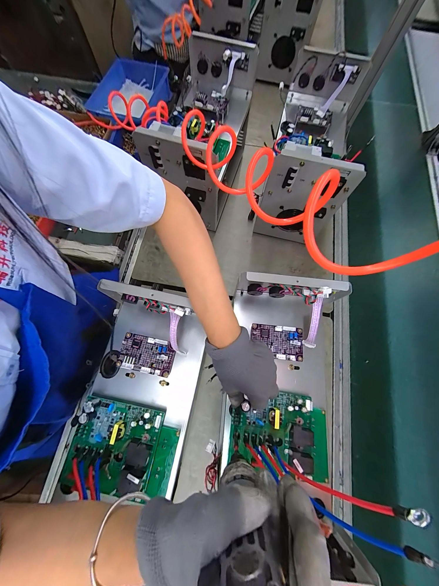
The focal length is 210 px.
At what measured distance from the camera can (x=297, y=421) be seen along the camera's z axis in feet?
1.122

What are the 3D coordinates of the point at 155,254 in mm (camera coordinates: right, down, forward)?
(-198, -119, 646)

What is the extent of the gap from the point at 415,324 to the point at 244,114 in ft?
2.638

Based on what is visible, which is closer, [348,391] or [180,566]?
[180,566]

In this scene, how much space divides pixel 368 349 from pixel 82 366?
0.701 meters

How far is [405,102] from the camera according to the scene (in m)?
0.860

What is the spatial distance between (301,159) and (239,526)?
509mm

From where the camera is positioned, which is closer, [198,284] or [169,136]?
[198,284]

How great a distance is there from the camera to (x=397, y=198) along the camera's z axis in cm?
72.0

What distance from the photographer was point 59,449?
475 mm

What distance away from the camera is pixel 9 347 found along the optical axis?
0.630 feet

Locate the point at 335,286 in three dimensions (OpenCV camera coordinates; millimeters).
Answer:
(180, -9, 321)

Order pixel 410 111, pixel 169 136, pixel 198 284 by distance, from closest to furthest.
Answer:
pixel 198 284
pixel 169 136
pixel 410 111

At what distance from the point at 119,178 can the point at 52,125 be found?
0.194 feet

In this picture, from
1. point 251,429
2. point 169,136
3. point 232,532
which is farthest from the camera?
point 169,136

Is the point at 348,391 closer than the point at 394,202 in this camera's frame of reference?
Yes

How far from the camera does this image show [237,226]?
2.189ft

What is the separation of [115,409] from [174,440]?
0.110 meters

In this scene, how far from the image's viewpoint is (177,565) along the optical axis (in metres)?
0.143

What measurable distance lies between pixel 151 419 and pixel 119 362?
10.7cm

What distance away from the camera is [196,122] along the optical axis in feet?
1.678

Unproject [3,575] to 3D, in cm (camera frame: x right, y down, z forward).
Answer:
(-18.3, 23.9, 17.5)

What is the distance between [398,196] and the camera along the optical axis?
0.717 meters
